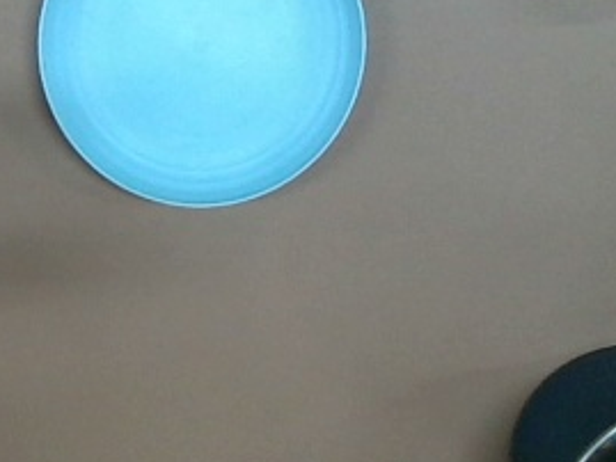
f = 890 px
Prompt: How far into the scene is the light blue plate near (204, 42), counting from the camera, in mm?
Response: 546 millimeters

Prompt: I need to know: is the surface at (33, 17) nearer the camera than the surface at (372, 371) is?
Response: yes

Prompt: Can you tell how far the surface at (19, 399) is from the camera, in mm?
Response: 593 millimeters

